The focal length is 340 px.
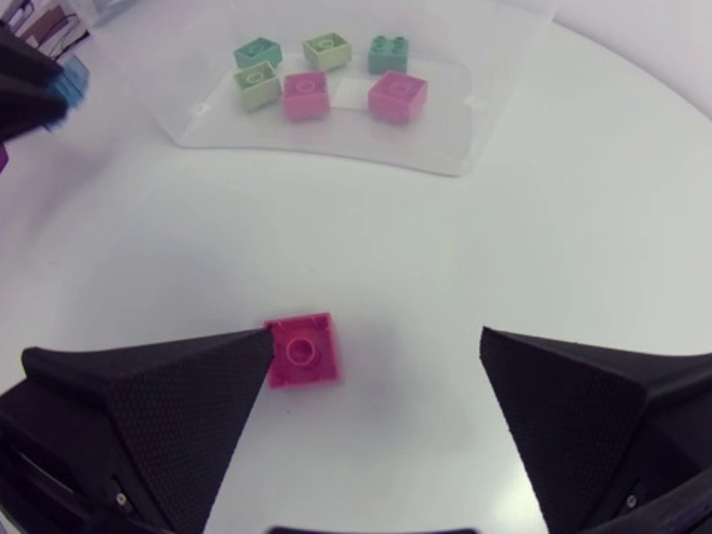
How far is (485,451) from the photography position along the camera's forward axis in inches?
5.53

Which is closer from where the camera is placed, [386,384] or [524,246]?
[386,384]

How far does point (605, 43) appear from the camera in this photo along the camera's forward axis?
288mm

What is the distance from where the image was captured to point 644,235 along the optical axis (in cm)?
17.8

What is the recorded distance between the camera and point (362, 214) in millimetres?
196

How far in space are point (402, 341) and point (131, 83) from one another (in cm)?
23.3

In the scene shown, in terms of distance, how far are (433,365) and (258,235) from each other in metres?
0.123

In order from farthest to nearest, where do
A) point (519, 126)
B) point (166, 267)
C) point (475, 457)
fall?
point (519, 126), point (166, 267), point (475, 457)

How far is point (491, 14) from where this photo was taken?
0.300 feet

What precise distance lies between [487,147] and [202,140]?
20.9cm

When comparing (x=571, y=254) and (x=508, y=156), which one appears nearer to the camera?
(x=571, y=254)

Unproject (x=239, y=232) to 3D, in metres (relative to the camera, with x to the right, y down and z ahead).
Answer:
(-0.072, -0.021, 0.198)

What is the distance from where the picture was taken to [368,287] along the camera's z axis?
0.587ft

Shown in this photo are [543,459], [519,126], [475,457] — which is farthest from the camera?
[519,126]

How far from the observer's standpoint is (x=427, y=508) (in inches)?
5.19

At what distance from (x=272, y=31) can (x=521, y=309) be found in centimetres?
18.9

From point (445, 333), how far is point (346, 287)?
57 millimetres

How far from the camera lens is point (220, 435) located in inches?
2.82

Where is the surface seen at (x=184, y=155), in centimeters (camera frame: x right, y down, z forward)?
(-13.5, -8.5, 23.0)

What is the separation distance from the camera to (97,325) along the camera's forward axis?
17.9 cm

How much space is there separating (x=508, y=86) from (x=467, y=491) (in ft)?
0.638

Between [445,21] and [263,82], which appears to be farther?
[263,82]

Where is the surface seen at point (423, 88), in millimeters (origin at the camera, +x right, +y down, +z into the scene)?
(31, -84, 141)
